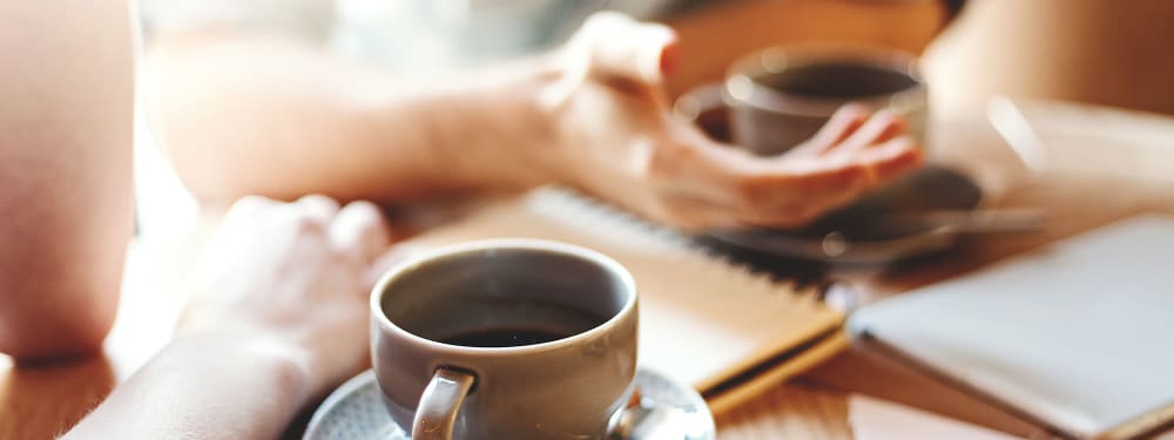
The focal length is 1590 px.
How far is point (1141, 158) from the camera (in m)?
0.71
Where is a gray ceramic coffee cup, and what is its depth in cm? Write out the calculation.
Location: (809, 92)
Edges: (675, 108), (919, 80)
Apparent size = sqrt((919 - 675)^2 + (108 - 80)^2) = 246 px
Actual size ≈ 10.2 cm
Distance = focal length * actual size / apparent size = 1590 * 10.2 / 246 = 65.9 cm
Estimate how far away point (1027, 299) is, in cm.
56.4
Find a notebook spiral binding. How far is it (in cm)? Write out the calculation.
Location: (658, 238)
Edges: (531, 194), (822, 299)
Apparent size = sqrt((822 - 531)^2 + (299 - 194)^2) = 309 px
Actual size ≈ 12.4 cm
Distance = focal length * actual size / apparent size = 1590 * 12.4 / 309 = 63.8 cm
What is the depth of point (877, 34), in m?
0.89
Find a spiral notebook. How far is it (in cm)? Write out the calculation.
Location: (679, 297)
Edges: (488, 205), (820, 360)
Apparent size = sqrt((820 - 488)^2 + (360 - 205)^2) = 366 px
Actual size ≈ 12.9 cm
Distance = focal length * actual size / apparent size = 1590 * 12.9 / 366 = 56.0 cm
